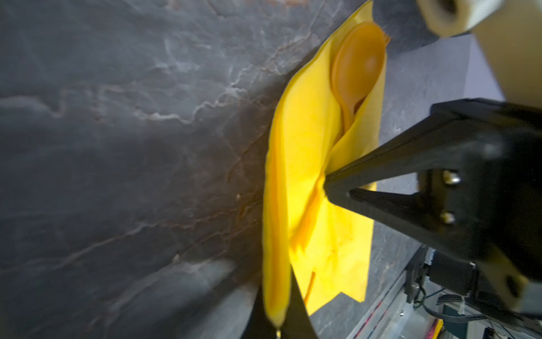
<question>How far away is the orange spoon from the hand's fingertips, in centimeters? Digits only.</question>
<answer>12.9</answer>
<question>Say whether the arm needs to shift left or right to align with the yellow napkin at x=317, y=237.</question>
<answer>right</answer>
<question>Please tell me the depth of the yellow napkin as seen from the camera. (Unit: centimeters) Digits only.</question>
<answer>12.8</answer>
